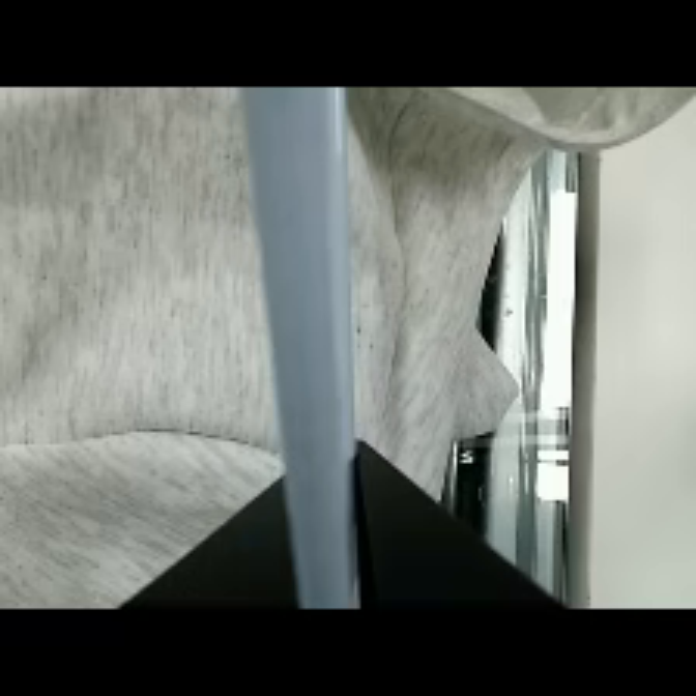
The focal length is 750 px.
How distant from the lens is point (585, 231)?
1.121 ft

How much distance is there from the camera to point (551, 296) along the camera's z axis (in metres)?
0.332

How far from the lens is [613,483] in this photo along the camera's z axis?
324 millimetres

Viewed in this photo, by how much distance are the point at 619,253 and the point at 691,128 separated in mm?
79

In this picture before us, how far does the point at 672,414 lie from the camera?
33.6cm

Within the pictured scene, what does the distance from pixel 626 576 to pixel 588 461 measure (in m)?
0.051

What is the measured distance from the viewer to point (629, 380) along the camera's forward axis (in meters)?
0.334

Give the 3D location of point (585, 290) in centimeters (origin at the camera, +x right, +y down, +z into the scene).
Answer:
(11.8, -3.1, 33.7)

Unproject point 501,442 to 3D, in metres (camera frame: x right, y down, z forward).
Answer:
(0.075, 0.035, 0.316)

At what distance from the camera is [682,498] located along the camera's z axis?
1.084 feet

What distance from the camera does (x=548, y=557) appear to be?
312 mm

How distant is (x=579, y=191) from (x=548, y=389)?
95 mm

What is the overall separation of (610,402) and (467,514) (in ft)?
0.277

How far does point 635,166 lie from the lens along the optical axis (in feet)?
1.158

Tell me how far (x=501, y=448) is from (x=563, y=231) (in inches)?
4.12

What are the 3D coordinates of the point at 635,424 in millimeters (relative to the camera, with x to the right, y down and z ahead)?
(138, 29, 331)

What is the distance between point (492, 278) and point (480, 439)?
0.071 metres

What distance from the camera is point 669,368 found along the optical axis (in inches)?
13.39
